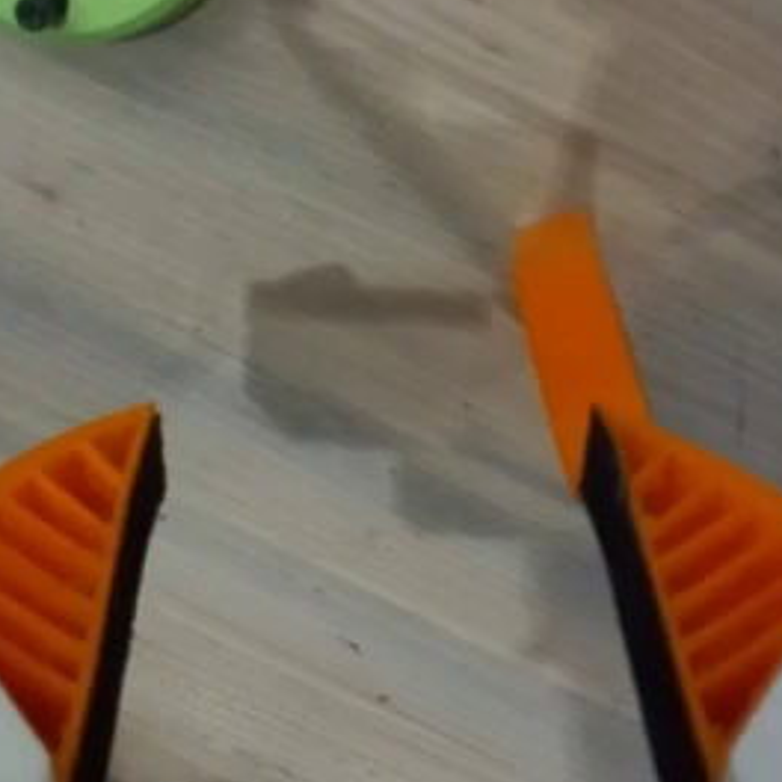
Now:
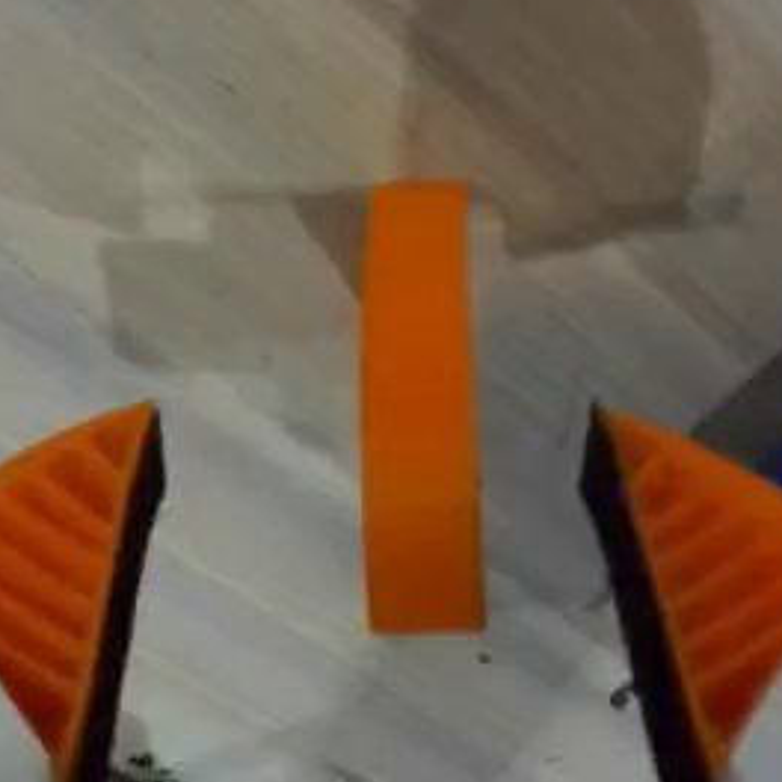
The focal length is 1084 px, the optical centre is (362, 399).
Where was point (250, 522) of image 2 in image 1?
[488, 571]
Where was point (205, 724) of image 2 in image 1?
out of view
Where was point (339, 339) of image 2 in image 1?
[522, 372]
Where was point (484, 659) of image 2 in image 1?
hidden
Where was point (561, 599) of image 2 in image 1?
out of view
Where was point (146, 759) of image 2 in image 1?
out of view
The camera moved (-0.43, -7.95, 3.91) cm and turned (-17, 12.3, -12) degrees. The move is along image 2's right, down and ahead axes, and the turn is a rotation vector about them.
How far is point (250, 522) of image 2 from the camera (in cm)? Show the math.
Match in image 1: (488, 571)
Lens distortion: small
Without the rotation = (488, 571) rotated by (17, -12.3, 12) degrees = (250, 246)
Parallax in y = 246 − 522 = -276 px
Pixels from centre = 246 − 399 = -153 px
Depth = (focal length × move down − pixels from centre × move ahead) ÷ parallax = (1084 × (-7.95) − (-153) × 3.91) ÷ (-276) = (-8617.8 − (-598.23)) ÷ (-276) = -8019.57 ÷ (-276) = 29.1 cm
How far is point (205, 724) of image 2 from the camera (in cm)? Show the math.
Match in image 1: out of view, so can't triangulate
Estimated depth ≈ 34.7 cm
